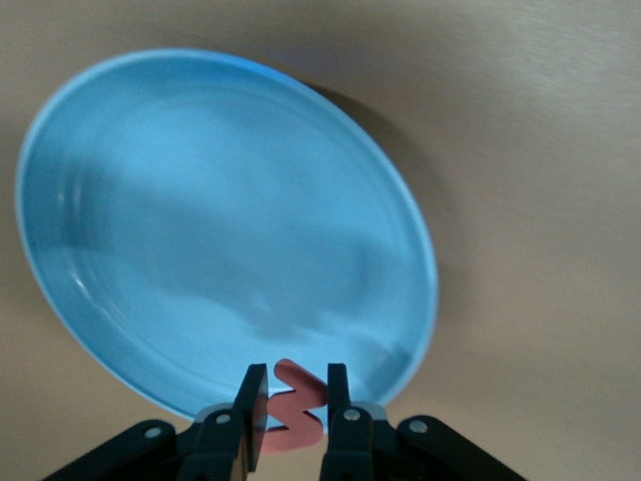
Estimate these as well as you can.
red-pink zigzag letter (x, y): (298, 417)
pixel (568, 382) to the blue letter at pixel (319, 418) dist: Blue letter not visible
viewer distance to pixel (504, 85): 0.14 metres
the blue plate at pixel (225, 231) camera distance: 0.18 metres
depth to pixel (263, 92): 0.14 metres
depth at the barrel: No barrel in view
